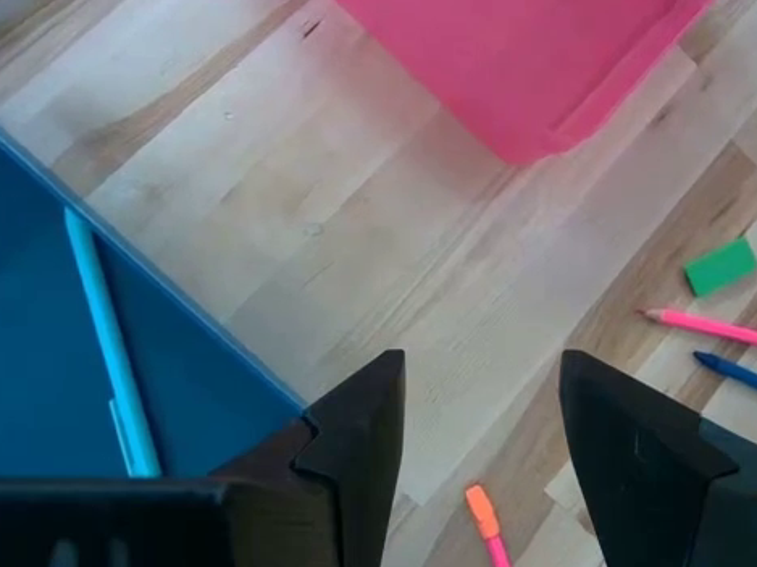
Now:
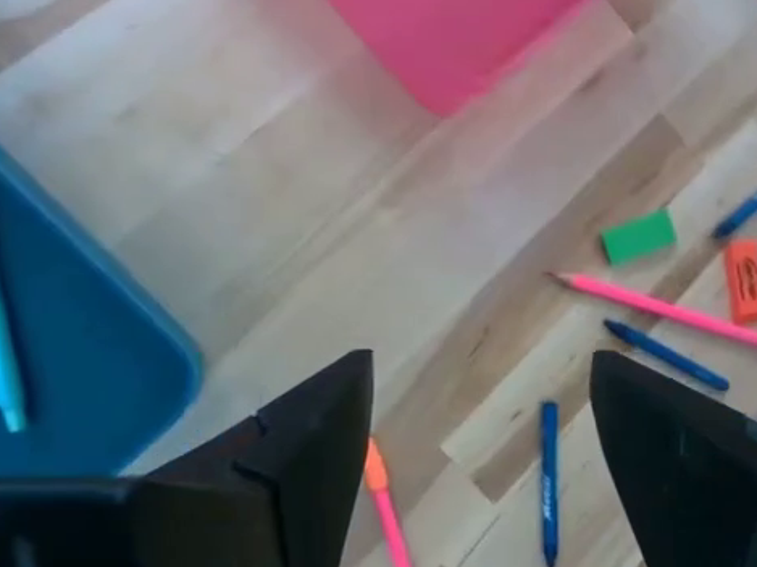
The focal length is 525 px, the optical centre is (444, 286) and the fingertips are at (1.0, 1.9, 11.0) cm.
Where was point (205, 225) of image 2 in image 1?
[309, 293]
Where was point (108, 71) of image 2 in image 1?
[211, 157]
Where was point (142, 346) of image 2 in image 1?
[260, 410]
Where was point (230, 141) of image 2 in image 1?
[324, 211]
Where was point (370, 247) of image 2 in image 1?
[463, 301]
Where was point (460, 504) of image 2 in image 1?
[568, 545]
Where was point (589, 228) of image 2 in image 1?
[671, 262]
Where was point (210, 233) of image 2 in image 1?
[314, 300]
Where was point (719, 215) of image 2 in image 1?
out of view
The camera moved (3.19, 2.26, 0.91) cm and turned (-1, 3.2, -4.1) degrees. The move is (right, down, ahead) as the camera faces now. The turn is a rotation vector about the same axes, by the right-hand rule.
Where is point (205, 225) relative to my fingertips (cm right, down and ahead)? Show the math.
Match in image 1: (309, 293)
Lens distortion: small
Without the rotation = (309, 293) rotated by (1, -3.2, 4.1) degrees = (277, 273)
Shift in x = 277 - 205 = 72 px
Pixels from centre = 277 - 444 = -167 px
Depth = (focal length · move right - pixels from centre · move ahead) / shift = (525 · 3.19 - (-167) · 0.91) / 72 = (1674.75 - (-151.97)) / 72 = 1826.72 / 72 = 25.4 cm
Right of the camera = (x - centre x) · depth / focal length = (205 - 444) · 25.4 / 525 = -11.6 cm
Down from the camera = (y - centre y) · depth / focal length = (225 - 286) · 25.4 / 525 = -3.0 cm
From the fingertips = (right, down, depth) - fingertips = (-11.6, -3.0, 25.4) - (1.0, 1.9, 11.0) = (-12.6, -4.9, 14.4) cm
Is that point where the fingertips would close? no
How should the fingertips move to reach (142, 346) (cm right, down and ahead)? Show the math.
Match in image 1: (260, 410)
Lens distortion: small
Without the rotation = (260, 410) rotated by (1, -3.2, 4.1) degrees = (219, 388)
Shift in x = 219 - 142 = 77 px
Pixels from centre = 219 - 444 = -225 px
Depth = (focal length · move right - pixels from centre · move ahead) / shift = (525 · 3.19 - (-225) · 0.91) / 77 = (1674.75 - (-204.75)) / 77 = 1879.5 / 77 = 24.4 cm
Right of the camera = (x - centre x) · depth / focal length = (142 - 444) · 24.4 / 525 = -14.0 cm
Down from the camera = (y - centre y) · depth / focal length = (346 - 286) · 24.4 / 525 = 2.8 cm
From the fingertips = (right, down, depth) - fingertips = (-14.0, 2.8, 24.4) - (1.0, 1.9, 11.0) = (-15.0, 0.9, 13.4) cm
Is that point where the fingertips would close? no
